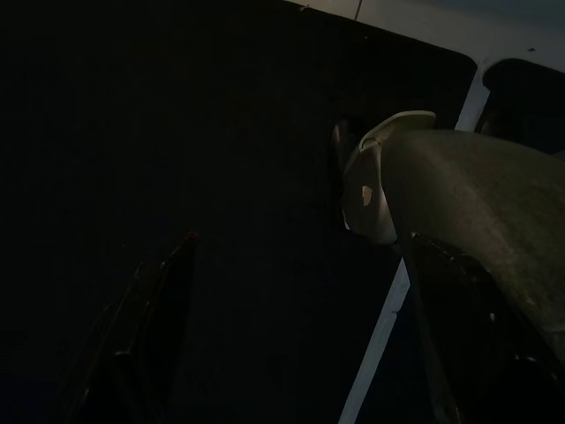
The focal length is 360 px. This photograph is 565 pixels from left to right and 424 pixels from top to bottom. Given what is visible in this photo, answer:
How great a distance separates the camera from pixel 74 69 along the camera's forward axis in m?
0.562

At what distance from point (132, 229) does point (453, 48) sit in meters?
0.600

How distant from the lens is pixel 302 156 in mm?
597

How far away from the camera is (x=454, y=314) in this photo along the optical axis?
0.277 ft

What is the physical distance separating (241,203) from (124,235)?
8.30 inches

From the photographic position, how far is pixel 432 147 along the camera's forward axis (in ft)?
0.555

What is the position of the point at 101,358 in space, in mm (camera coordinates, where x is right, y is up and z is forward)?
(-33, -26, 63)

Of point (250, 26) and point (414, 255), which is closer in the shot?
point (414, 255)

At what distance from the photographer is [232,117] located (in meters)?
0.584

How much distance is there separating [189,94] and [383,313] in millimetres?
524

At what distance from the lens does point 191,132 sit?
58.9 cm

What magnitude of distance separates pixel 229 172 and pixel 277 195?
0.296 ft

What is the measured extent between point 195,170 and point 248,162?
0.090 metres

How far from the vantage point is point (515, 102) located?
57.1cm

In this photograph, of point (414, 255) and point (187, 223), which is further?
point (187, 223)

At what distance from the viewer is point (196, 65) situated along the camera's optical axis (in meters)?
0.565

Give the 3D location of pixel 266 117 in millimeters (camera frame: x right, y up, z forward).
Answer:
(-32, 153, 584)

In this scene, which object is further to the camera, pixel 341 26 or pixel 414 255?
pixel 341 26

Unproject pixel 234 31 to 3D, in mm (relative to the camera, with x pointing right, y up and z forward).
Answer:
(-80, 278, 554)

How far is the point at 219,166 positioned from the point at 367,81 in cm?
27.6

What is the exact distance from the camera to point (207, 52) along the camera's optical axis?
22.08 inches
